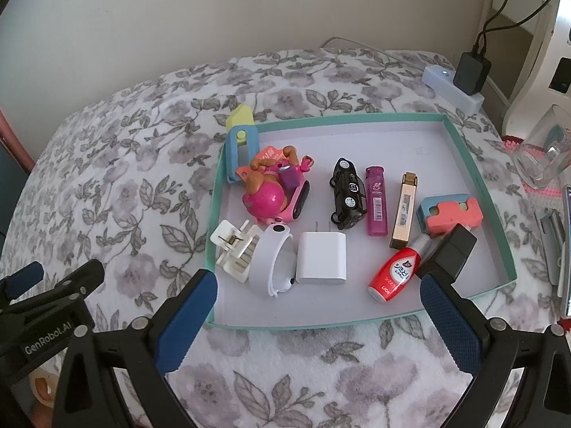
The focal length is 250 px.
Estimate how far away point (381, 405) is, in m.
0.151
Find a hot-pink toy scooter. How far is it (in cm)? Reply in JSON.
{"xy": [272, 193], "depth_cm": 21.4}
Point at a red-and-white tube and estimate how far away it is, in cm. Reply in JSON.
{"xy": [394, 269], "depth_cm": 19.8}
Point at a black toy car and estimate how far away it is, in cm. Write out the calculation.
Position in the image: (347, 193)
Edges: (347, 159), (349, 228)
Size in pixels = sqrt((349 - 347)^2 + (228 - 159)^2) = 69 px
Real size: about 6.9 cm
Depth = focal length * real size / size in pixels = 250 * 6.9 / 69 = 25.0 cm
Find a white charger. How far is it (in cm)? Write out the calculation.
Position in the image: (322, 263)
Edges: (321, 231), (321, 283)
Size in pixels = 283 - 231 = 52 px
Real size: about 4.5 cm
Depth = focal length * real size / size in pixels = 250 * 4.5 / 52 = 21.6 cm
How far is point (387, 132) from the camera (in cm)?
31.1
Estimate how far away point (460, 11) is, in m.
0.372
